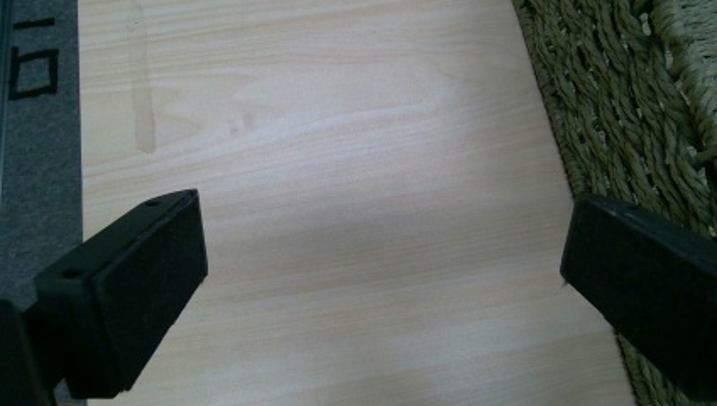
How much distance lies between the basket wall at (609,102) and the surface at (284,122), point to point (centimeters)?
approx 14.6 centimeters
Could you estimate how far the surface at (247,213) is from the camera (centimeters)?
17.6 centimeters or so.
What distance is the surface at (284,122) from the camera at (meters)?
0.186 meters or so.
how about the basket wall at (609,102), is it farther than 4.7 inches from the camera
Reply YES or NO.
YES
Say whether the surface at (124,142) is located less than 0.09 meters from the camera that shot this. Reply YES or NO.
NO
